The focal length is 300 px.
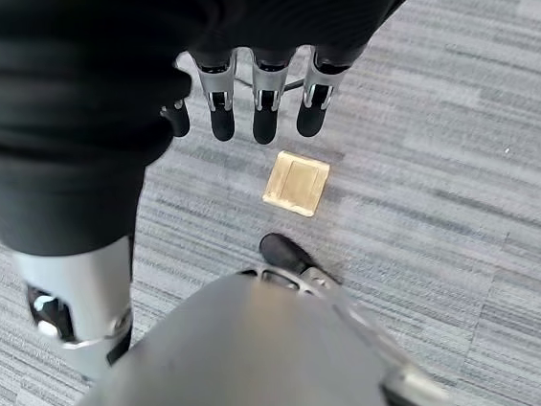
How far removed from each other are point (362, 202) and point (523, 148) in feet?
0.964

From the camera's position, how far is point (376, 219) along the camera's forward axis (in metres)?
0.585

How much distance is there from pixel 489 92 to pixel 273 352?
69.2 centimetres

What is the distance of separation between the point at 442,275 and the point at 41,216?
0.633 meters

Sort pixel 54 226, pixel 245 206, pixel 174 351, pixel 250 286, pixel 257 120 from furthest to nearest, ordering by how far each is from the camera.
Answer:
pixel 245 206 > pixel 257 120 > pixel 250 286 > pixel 174 351 > pixel 54 226

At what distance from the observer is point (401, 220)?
583 mm

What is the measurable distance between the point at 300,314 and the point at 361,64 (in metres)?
0.611

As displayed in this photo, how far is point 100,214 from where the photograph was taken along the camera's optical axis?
0.062 meters

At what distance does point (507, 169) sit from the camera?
0.584 metres

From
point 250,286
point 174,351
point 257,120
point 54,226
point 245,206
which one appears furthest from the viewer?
point 245,206

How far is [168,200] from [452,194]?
1.745ft

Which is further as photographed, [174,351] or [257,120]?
[257,120]

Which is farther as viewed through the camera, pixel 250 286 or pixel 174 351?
pixel 250 286

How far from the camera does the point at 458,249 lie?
57.2cm

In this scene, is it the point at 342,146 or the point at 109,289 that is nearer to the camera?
the point at 109,289

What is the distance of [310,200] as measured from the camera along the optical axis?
0.588m

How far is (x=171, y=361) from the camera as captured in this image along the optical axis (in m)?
0.080

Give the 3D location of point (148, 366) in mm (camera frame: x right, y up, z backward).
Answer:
(-33, -44, -79)

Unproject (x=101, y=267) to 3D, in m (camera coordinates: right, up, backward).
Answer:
(-0.040, -0.015, -0.068)

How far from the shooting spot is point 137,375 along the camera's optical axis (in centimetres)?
7.6

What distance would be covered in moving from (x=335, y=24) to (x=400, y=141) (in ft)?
1.850

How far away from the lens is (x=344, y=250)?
582mm

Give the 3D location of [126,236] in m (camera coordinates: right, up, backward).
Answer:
(-0.035, -0.008, -0.071)
